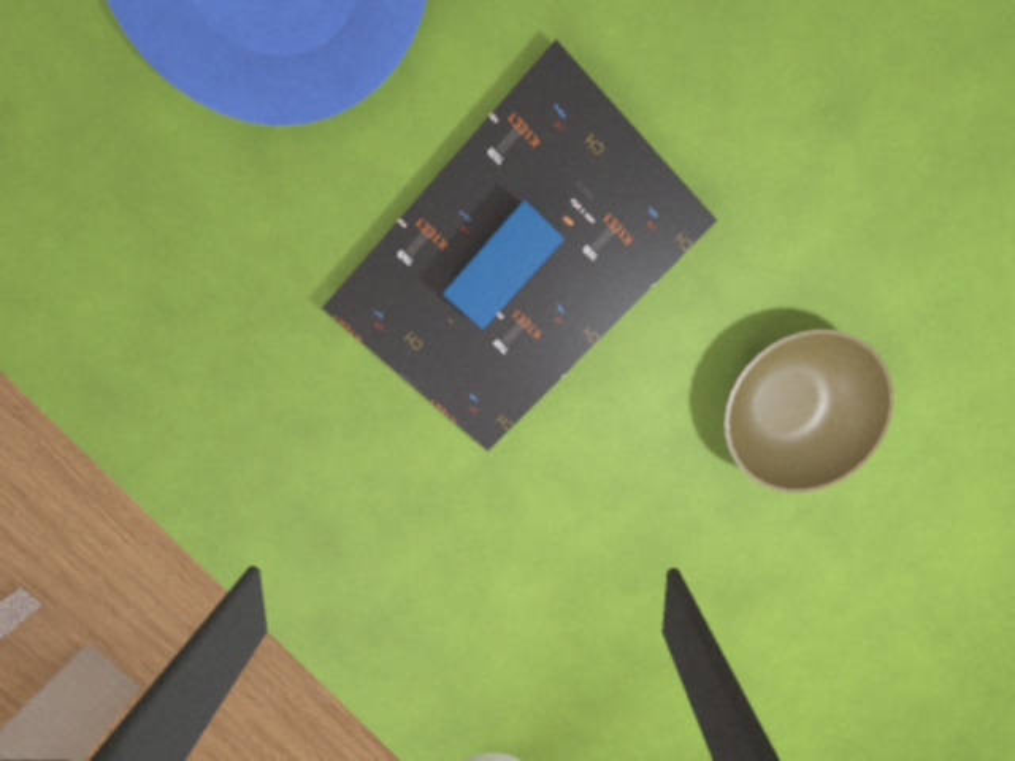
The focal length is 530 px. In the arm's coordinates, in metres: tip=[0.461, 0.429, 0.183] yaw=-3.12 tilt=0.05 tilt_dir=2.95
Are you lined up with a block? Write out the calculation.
Block: pixel (503, 265)
Where the gripper would land: (476, 355)
Gap right in the picture ≈ 0.018 m
Gap up in the picture ≈ 0.065 m
Picture right, in the arm's axes = (cos(yaw), sin(yaw)) = (cos(-3.12), sin(-3.12)) = (-1.000, -0.022)
Picture up, in the arm's axes = (-sin(yaw), cos(yaw)) = (0.022, -1.000)
Move = gap right × picture right + gap up × picture up = 0.018 × (-1.000, -0.022) + 0.065 × (0.022, -1.000) = (-0.017, -0.065) m
New position = tip + move = (0.461, 0.429) + (-0.017, -0.065) = (0.444, 0.364) m
Length of the move = √((-0.017)² + (-0.065)²) = 0.067 m
Lined up (within 0.02 m)? 0.067 ≥ 0.02, so no
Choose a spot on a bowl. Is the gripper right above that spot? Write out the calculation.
Bowl: pixel (808, 411)
Where the gripper would land: (476, 355)
Gap right in the picture ≈ 0.258 m
Gap up in the picture ≈ -0.049 m
Picture right, in the arm's axes = (cos(yaw), sin(yaw)) = (cos(-3.12), sin(-3.12)) = (-1.000, -0.022)
Picture up, in the arm's axes = (-sin(yaw), cos(yaw)) = (0.022, -1.000)
Move = gap right × picture right + gap up × picture up = 0.258 × (-1.000, -0.022) + (-0.049) × (0.022, -1.000) = (-0.259, 0.043) m
New position = tip + move = (0.461, 0.429) + (-0.259, 0.043) = (0.202, 0.472) m
Length of the move = √((-0.259)² + 0.043²) = 0.263 m
Lined up (within 0.02 m)? 0.263 ≥ 0.02, so no
